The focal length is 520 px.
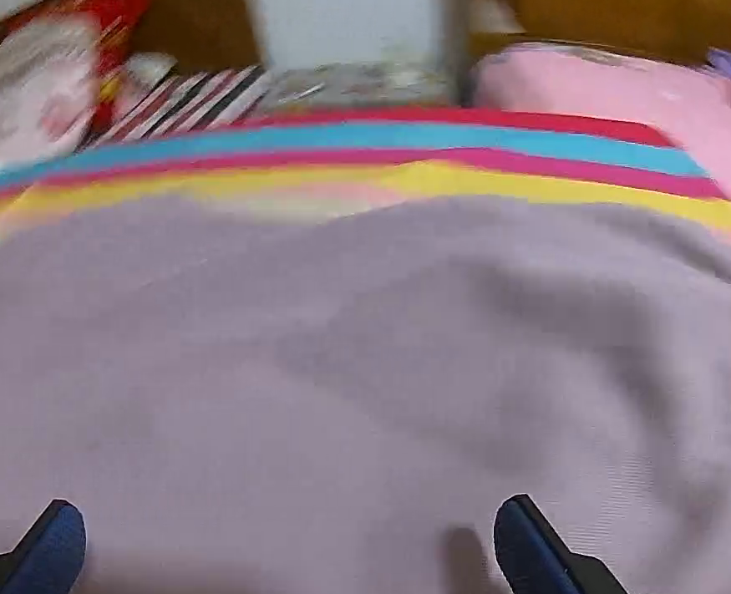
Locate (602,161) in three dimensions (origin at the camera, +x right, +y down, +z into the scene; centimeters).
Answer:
(16.1, -9.4, 31.7)

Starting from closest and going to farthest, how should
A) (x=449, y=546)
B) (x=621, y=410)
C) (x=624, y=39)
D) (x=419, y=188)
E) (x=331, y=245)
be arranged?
(x=449, y=546), (x=621, y=410), (x=331, y=245), (x=419, y=188), (x=624, y=39)

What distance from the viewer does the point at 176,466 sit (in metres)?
0.149

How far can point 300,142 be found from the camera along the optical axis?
37.5 centimetres

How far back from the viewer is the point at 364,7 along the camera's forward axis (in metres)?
1.341

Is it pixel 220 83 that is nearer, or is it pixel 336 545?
pixel 336 545

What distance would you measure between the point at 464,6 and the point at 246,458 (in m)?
1.452

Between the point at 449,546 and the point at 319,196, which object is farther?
the point at 319,196

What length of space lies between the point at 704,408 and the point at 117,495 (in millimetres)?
186

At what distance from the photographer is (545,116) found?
391mm

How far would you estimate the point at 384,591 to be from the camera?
0.363 ft

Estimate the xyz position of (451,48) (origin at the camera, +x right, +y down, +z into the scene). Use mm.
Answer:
(271, -738, 1397)

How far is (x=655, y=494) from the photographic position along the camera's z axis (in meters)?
0.114

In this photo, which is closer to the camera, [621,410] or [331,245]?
[621,410]

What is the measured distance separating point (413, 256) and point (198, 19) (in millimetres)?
1473

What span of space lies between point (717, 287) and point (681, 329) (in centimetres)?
4.0

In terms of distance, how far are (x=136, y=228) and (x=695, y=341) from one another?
0.284 meters

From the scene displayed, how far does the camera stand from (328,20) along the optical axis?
4.490 ft

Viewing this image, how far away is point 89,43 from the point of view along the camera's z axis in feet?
3.522

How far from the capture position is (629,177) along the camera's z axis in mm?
296

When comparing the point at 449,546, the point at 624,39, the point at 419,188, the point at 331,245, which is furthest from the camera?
the point at 624,39

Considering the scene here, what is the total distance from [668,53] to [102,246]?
1462 mm

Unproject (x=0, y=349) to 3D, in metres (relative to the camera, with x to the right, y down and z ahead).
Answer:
(-0.178, 0.021, 0.208)
